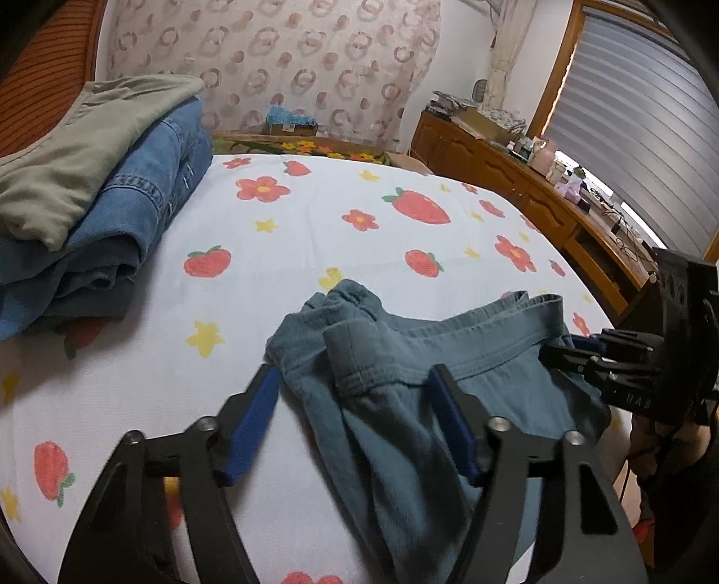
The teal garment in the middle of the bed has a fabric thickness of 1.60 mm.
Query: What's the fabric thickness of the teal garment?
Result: 1.60 mm
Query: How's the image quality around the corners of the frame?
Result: The corners are darkened, with a rounded black vignette from the lens.
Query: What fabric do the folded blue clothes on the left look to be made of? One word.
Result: Denim
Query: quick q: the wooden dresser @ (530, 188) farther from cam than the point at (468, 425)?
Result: Yes.
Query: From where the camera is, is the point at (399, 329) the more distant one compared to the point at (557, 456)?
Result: Yes.
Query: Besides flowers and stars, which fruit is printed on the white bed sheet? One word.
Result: Strawberries
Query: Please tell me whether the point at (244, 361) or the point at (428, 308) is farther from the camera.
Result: The point at (428, 308), it's more distant.
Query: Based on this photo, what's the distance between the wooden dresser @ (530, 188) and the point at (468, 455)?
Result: The distance is about 148.7cm.
